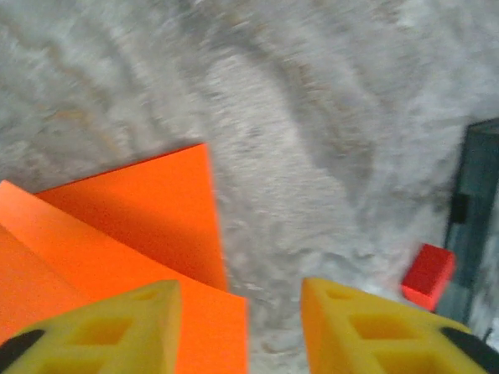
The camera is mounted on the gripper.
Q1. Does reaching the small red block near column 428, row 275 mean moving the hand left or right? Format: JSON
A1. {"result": "right"}

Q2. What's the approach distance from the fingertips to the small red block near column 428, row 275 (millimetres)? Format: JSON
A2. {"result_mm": 193}

